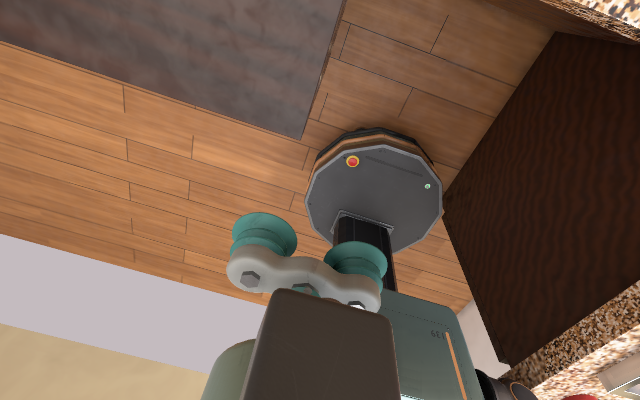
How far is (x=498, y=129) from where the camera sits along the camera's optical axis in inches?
46.99

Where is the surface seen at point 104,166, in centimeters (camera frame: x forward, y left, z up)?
(154.7, 110.9, 17.2)

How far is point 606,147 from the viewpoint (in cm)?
74.5

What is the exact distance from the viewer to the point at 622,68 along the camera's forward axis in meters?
0.767

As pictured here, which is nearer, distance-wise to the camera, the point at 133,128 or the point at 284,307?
the point at 284,307

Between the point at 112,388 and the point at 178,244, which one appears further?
the point at 112,388

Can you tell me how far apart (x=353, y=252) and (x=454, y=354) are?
0.631 m

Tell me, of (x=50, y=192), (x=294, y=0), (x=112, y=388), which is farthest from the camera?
(x=112, y=388)

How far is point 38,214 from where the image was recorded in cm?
178.4

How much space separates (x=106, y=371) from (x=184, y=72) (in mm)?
3047

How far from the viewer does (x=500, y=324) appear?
89.2 cm

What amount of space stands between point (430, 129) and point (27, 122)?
6.183ft

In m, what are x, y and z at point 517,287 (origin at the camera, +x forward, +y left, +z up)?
(0.874, -0.574, -0.254)

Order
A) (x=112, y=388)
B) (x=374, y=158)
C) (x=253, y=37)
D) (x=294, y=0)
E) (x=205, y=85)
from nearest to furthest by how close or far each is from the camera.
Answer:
1. (x=294, y=0)
2. (x=253, y=37)
3. (x=205, y=85)
4. (x=374, y=158)
5. (x=112, y=388)

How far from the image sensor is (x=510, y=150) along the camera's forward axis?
1.086 meters

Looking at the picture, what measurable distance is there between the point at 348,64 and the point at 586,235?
3.041ft

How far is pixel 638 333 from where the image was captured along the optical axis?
540 mm

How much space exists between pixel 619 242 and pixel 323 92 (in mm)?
1018

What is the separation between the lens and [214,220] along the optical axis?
1687mm

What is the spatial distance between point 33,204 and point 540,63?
2589mm

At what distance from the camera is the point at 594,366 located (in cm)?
60.8

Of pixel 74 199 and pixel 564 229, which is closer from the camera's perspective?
pixel 564 229

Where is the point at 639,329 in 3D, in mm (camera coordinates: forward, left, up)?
(534, -567, -230)
